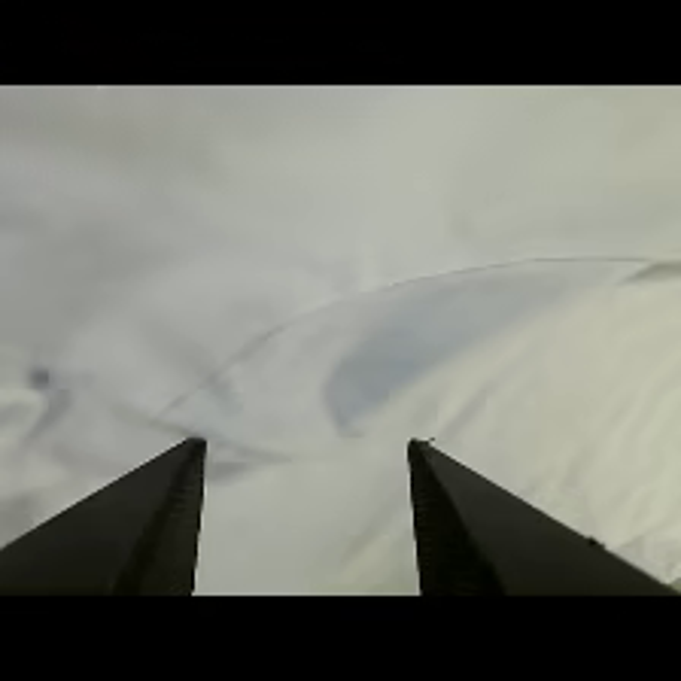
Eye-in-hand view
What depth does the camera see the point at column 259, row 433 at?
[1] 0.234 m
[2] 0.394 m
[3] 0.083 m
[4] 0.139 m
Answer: 1
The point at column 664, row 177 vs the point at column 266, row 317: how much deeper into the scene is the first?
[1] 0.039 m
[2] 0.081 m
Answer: 1
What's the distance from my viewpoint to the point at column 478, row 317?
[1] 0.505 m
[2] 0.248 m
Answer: 2
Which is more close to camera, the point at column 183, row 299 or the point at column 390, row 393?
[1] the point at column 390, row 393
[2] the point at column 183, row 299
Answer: 2
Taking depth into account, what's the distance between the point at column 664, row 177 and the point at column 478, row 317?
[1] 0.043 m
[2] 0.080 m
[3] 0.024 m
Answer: 2
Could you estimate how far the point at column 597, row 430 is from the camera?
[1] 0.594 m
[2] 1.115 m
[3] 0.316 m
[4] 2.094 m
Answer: 3
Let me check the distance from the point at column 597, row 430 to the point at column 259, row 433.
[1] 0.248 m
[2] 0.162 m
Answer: 2
